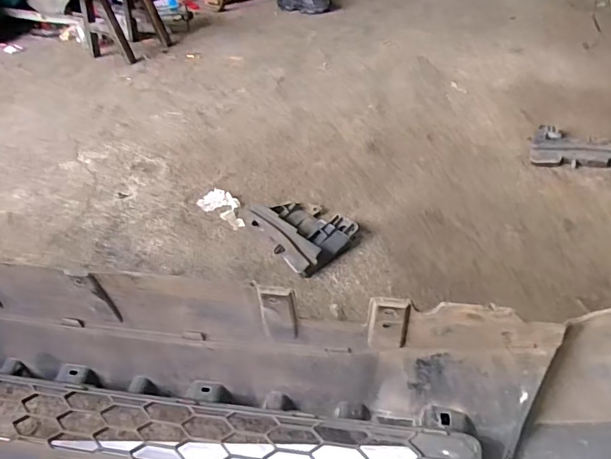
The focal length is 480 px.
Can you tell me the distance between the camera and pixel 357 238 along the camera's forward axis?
98.2 cm

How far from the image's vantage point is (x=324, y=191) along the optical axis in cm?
112.1

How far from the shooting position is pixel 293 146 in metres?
1.284

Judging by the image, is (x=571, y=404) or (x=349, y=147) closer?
(x=571, y=404)

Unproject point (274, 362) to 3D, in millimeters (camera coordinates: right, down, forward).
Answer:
(-40, 170, 610)

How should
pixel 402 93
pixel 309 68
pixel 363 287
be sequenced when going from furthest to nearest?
pixel 309 68
pixel 402 93
pixel 363 287

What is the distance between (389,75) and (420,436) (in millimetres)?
1279

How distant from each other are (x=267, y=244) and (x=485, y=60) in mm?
1162

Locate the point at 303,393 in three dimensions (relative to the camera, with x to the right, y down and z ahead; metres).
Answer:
(-0.002, 0.216, 0.627)

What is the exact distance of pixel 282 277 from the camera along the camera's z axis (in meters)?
0.913

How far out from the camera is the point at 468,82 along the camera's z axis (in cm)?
152.9

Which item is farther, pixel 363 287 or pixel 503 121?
pixel 503 121

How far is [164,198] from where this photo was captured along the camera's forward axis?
1.115 m

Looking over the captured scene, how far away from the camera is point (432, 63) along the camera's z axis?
1651 mm

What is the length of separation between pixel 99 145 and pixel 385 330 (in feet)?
3.493

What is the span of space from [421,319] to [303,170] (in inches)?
28.58

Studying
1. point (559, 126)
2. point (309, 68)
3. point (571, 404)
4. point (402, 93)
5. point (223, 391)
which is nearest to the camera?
point (571, 404)

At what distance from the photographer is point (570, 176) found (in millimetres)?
1112

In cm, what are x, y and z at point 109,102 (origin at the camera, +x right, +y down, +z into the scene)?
(-62.9, -40.5, 152.8)

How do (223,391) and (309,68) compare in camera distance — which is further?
(309,68)

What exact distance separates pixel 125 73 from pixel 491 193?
1.303 meters

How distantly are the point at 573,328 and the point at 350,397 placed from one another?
274 millimetres

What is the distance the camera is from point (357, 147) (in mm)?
1275
